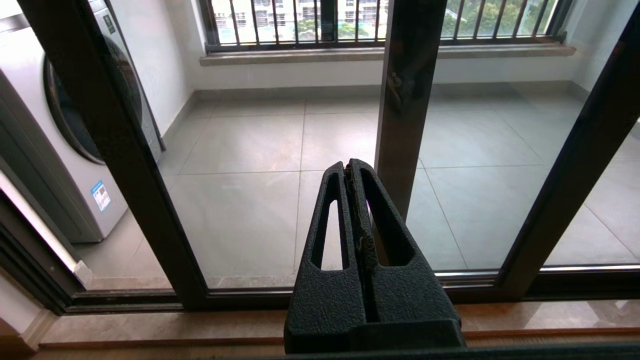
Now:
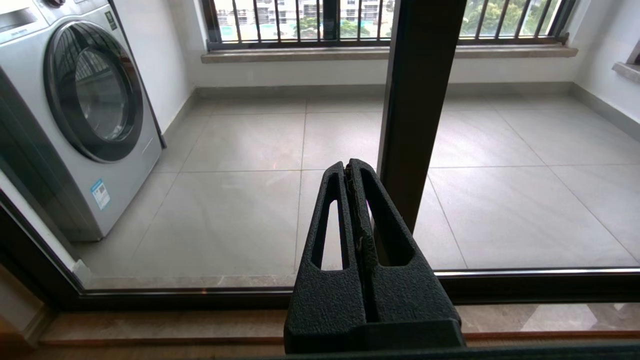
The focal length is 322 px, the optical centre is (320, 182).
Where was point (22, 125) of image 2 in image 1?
[22, 128]
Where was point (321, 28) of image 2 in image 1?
[319, 30]
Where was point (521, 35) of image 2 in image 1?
[519, 34]
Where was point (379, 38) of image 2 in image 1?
[377, 39]
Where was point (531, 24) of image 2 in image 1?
[529, 24]
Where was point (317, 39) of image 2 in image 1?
[315, 40]
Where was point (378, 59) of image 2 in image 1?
[376, 60]
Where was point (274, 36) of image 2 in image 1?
[272, 38]
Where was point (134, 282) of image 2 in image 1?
[134, 283]
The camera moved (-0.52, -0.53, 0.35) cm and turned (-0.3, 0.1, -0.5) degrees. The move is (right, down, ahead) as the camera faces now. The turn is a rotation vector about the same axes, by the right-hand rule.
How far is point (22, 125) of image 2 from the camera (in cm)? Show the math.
Same point in image 1: (22, 128)
Lens distortion: small
With the camera's turn undone = (22, 128) rotated by (0.3, -0.1, 0.5) degrees = (21, 124)
Disparity in x = 21 - 22 = -1 px, too small to triangulate
Depth ≈ 88.4 cm
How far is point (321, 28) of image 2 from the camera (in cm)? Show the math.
Same point in image 1: (319, 30)
Lens distortion: small
With the camera's turn undone = (319, 30) rotated by (0.3, -0.1, 0.5) degrees = (320, 28)
Disparity in x = 320 - 321 = -1 px, too small to triangulate
Depth ≈ 220.1 cm
